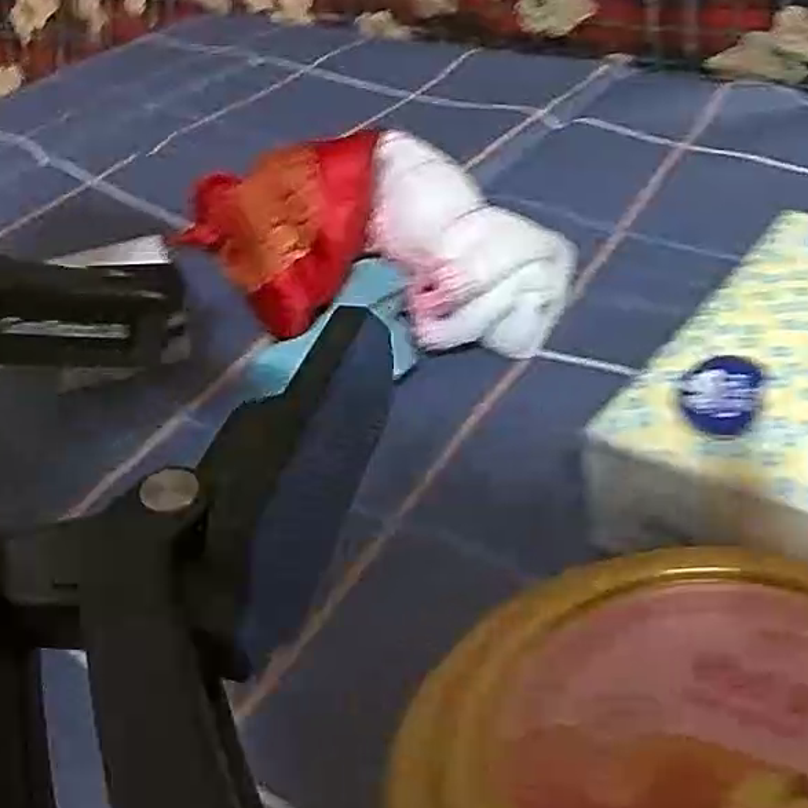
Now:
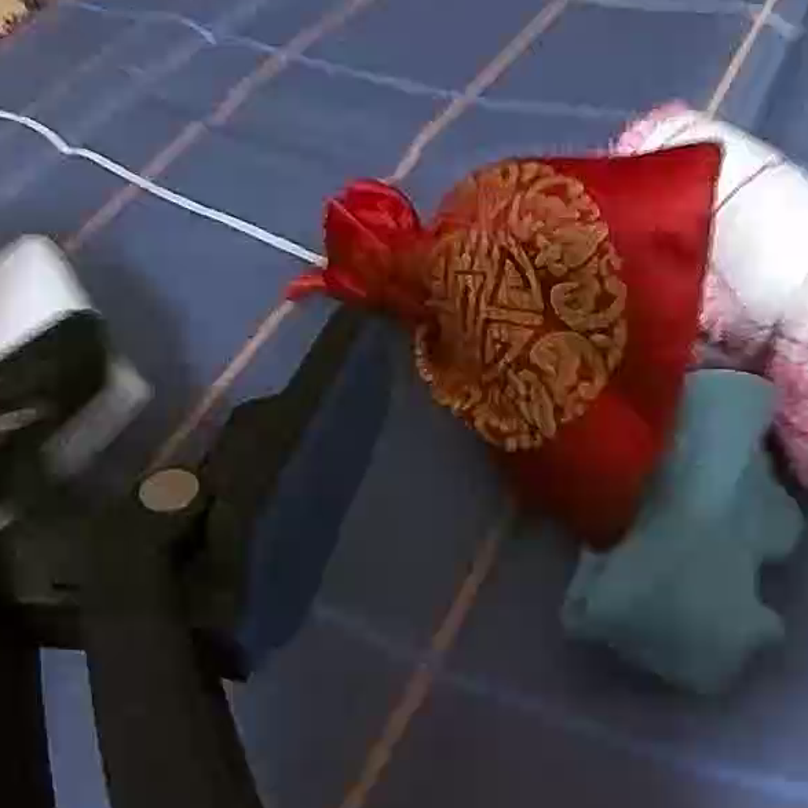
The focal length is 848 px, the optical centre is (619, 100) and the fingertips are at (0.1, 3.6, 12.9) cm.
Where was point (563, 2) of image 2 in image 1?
[405, 101]
